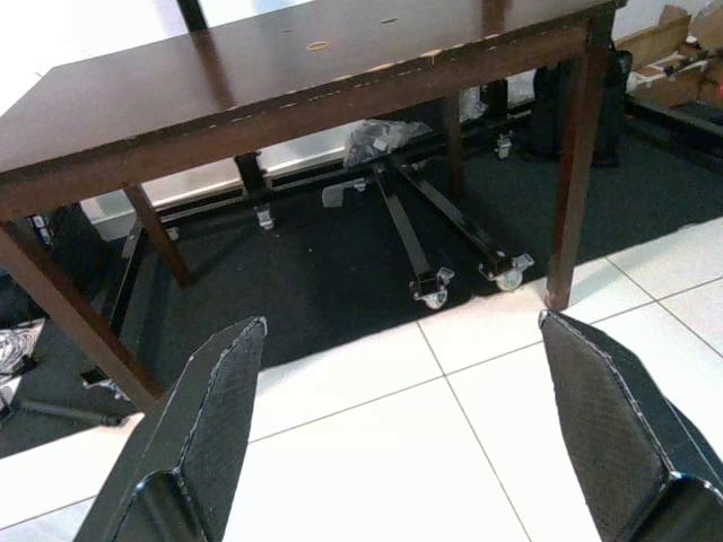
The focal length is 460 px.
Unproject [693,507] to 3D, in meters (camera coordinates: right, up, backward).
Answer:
(0.047, -0.034, -0.066)

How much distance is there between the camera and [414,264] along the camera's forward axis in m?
1.039

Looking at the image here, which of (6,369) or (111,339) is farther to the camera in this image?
(6,369)

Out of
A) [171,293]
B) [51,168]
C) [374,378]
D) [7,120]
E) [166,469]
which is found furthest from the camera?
[171,293]

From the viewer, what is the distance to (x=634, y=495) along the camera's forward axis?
0.073m

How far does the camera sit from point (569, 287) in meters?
0.971

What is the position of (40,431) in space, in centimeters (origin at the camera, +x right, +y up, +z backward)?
(-71.1, -35.6, -99.7)

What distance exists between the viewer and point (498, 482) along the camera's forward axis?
0.755m

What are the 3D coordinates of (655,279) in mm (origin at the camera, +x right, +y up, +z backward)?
(650, -24, -1027)

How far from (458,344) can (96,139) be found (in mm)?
752

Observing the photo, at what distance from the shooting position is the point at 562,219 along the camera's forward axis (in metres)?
0.867

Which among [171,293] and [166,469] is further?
[171,293]

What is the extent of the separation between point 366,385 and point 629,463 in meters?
0.902

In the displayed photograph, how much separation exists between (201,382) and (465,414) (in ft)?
2.784

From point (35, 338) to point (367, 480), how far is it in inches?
39.67

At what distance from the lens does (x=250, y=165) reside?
135.6 centimetres

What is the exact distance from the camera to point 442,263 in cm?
118.9

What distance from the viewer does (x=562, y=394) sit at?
10.2 cm

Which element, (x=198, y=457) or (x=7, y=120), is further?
(x=7, y=120)

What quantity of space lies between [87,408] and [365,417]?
0.629 meters

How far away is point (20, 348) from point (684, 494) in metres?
1.492

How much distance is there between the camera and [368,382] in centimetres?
95.7

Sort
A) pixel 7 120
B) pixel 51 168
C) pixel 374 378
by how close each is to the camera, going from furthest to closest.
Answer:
1. pixel 374 378
2. pixel 7 120
3. pixel 51 168
